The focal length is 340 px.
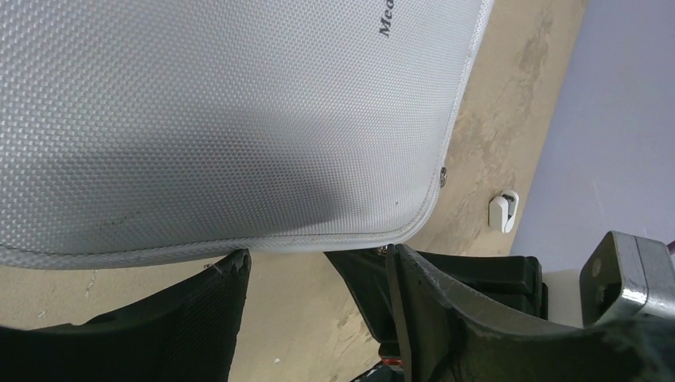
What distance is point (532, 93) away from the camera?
495 mm

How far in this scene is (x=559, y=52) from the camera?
0.512 metres

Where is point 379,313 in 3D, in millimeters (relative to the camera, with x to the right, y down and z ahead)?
(24, 77, 223)

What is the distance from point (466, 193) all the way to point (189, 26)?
41.5 centimetres

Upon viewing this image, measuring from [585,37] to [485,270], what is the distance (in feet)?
1.885

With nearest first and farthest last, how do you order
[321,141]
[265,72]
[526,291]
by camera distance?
[265,72] < [321,141] < [526,291]

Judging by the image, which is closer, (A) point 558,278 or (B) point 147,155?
(B) point 147,155

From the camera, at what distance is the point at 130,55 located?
95 mm

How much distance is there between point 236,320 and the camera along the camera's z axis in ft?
0.411

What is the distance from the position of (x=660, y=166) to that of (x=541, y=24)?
30.1 centimetres

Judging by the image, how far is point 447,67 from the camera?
179mm

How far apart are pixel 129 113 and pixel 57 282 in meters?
0.137

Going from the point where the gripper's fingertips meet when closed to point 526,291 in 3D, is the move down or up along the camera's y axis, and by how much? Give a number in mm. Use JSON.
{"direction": "down", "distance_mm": 29}

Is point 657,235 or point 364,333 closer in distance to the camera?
point 364,333

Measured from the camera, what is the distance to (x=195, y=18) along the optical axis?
0.335 ft

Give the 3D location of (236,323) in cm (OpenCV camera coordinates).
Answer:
(-3.9, 4.8, 12.5)

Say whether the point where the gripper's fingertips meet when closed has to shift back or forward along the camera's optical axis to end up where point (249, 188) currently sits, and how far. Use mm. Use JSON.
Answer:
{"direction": "back", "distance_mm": 24}

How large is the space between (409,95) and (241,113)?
0.277 feet

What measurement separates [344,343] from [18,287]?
0.291m

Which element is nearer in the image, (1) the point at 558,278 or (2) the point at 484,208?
(1) the point at 558,278

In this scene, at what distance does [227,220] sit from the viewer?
0.407ft

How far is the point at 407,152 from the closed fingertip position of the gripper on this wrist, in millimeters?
69

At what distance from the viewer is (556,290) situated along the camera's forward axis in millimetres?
197

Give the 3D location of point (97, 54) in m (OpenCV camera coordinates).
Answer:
(-0.066, -0.038, 0.091)

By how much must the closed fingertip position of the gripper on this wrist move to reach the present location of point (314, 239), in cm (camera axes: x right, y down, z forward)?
(-0.5, -0.5, 0.4)

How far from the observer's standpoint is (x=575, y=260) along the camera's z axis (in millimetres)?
629

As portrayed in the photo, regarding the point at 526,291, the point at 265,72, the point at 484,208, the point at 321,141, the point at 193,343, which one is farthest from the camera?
the point at 484,208
